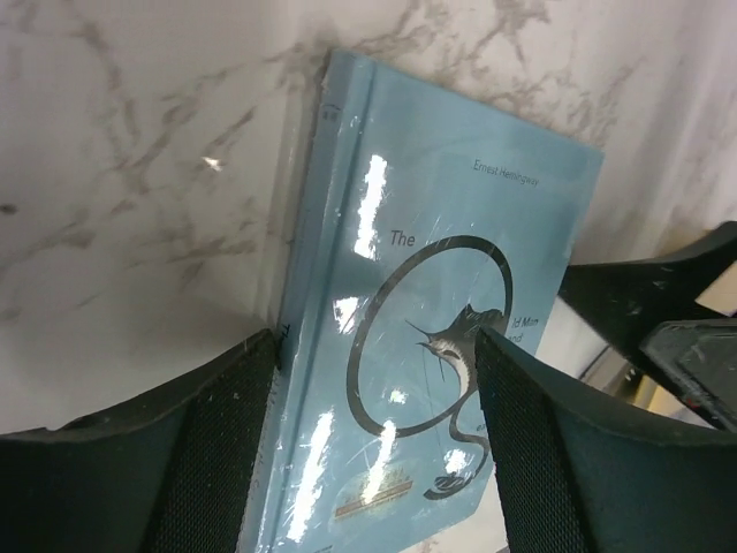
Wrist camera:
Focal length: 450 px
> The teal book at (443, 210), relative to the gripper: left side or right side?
Right!
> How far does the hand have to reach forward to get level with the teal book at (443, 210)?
Roughly 3.9cm ahead of the tips.
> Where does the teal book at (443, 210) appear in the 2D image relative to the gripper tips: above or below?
In the 2D image, the teal book at (443, 210) is above the gripper tips.
